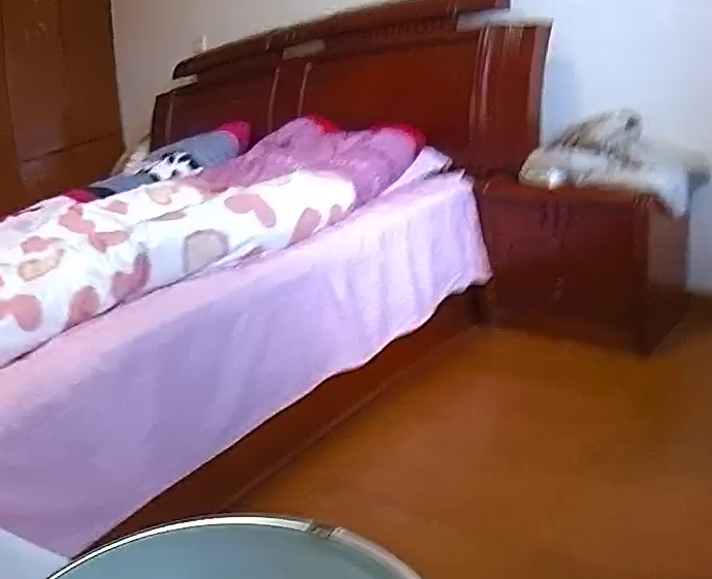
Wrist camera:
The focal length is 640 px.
Operator: Work out how far the point at <354, 453> is from the point at <112, 159>.
(1) 7.61 m
(2) 3.06 m
(3) 4.83 m
(4) 1.94 m
Robot: 2
Operator: distance from the point at <225, 63> to the point at <604, 169>?
(1) 4.00 m
(2) 1.88 m
(3) 0.89 m
Robot: 2
Operator: If I'm looking through this camera, how far away is the point at <573, 49>?
(1) 1.87 m
(2) 1.13 m
Robot: 1
Operator: What distance is the point at <217, 279> from the camera at?
(1) 1.29 m
(2) 2.01 m
(3) 3.13 m
Robot: 1
Operator: Distance from camera: which is greater, the point at <604, 169> or the point at <225, 63>?
(1) the point at <225, 63>
(2) the point at <604, 169>
Robot: 1
Operator: Work out how far the point at <112, 159> is from the camera's viewpoint.
(1) 3.77 m
(2) 8.07 m
Robot: 1
Operator: In terms of distance from the camera, does the point at <117, 75> exceed the point at <354, 453>?
(1) Yes
(2) No
Robot: 1
